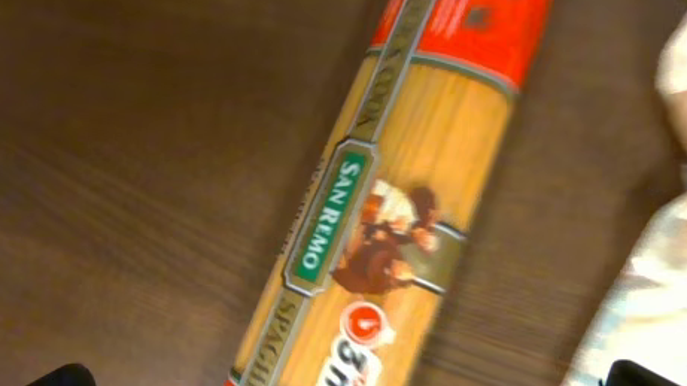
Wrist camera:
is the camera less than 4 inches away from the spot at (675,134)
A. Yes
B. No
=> B
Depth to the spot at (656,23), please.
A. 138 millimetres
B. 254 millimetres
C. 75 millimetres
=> B
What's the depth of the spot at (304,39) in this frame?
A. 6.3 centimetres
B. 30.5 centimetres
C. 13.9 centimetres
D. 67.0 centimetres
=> B
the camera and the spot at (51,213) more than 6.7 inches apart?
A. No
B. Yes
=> B
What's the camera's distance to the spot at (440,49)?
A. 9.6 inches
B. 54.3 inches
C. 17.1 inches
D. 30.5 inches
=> A
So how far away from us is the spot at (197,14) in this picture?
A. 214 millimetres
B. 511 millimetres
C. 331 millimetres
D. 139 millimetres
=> C
